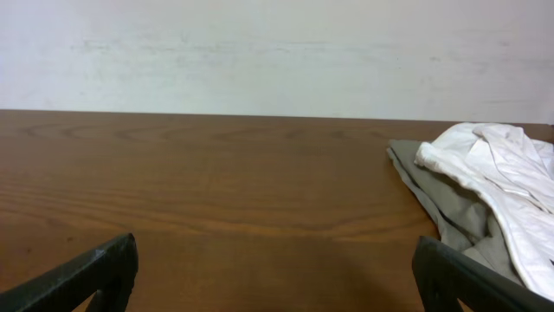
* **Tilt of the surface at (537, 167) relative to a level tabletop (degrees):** 17 deg
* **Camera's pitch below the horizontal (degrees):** 31 deg
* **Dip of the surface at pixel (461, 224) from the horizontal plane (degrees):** 77 deg
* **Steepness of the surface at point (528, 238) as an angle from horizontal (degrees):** 43 deg
